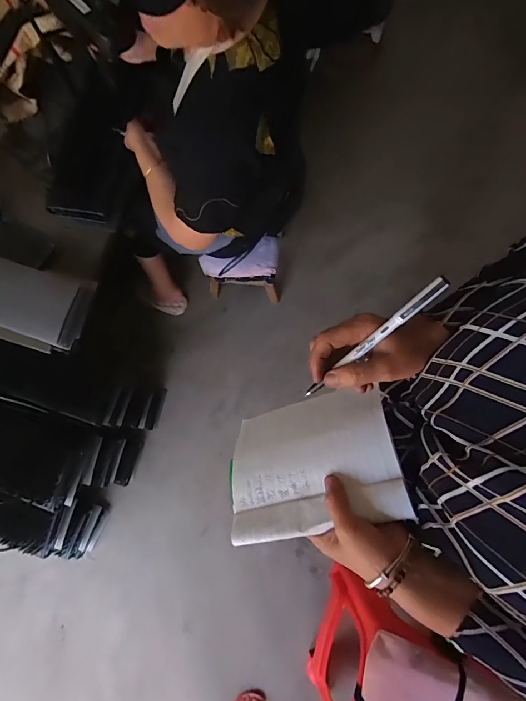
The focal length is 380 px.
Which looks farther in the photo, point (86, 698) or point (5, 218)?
point (86, 698)

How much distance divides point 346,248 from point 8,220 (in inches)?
44.64

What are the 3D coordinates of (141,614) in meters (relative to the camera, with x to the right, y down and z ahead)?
(-0.438, 0.949, 1.328)

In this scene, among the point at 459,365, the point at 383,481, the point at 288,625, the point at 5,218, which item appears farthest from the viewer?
the point at 288,625

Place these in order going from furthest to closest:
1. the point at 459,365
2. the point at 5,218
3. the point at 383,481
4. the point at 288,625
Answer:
1. the point at 288,625
2. the point at 5,218
3. the point at 383,481
4. the point at 459,365

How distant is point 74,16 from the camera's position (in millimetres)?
414

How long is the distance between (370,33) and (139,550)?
212.4cm

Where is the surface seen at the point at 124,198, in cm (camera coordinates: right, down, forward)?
(-41.1, -44.8, 112.1)

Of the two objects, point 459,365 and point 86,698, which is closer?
point 459,365

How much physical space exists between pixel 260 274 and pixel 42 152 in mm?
662

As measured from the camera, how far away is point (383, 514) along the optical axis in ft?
1.231

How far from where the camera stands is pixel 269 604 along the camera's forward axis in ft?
4.259

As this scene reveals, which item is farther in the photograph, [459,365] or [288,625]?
[288,625]

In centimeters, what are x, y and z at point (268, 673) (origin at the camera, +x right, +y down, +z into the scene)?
(1.6, 106.2, 122.4)

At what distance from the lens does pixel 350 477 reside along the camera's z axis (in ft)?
1.332

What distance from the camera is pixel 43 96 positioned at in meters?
1.080

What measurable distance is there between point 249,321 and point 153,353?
39.0cm

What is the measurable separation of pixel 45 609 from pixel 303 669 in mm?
939

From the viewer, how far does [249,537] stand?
41.9 cm

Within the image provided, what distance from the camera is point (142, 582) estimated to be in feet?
4.406

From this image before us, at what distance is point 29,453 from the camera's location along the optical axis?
109.1cm

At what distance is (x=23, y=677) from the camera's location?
129.9 centimetres

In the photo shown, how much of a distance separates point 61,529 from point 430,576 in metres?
1.060
